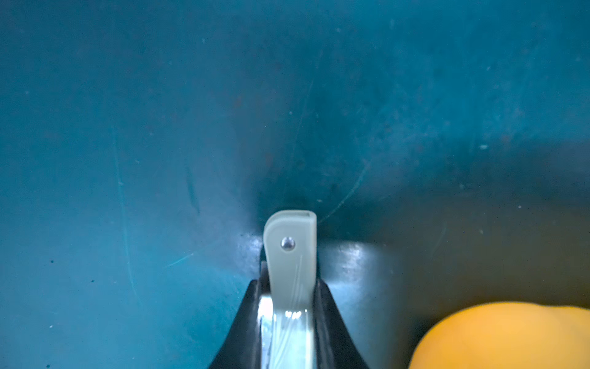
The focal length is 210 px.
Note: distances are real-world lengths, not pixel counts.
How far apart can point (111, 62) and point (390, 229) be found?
0.125 metres

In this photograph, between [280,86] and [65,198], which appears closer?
[280,86]

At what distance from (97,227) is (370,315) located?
140mm

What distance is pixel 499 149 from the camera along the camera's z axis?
0.071 m

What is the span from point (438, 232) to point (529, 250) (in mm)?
35

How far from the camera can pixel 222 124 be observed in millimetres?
80

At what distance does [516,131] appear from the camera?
0.069 metres

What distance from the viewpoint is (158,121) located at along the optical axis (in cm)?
8.3

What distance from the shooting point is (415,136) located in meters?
0.073

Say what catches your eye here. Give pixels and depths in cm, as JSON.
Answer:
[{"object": "fruit knife", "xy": [289, 255], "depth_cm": 8.2}]

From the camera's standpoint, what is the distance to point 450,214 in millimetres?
80

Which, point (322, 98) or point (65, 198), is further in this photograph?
point (65, 198)

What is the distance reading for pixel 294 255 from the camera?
8.2 cm

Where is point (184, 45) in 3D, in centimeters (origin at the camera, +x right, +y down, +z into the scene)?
(-3.8, -4.5, 7.3)

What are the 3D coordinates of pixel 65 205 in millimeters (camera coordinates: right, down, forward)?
(-111, 12, 101)

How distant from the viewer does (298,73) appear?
2.83 inches

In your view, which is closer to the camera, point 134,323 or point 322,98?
point 322,98

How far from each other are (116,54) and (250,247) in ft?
0.290
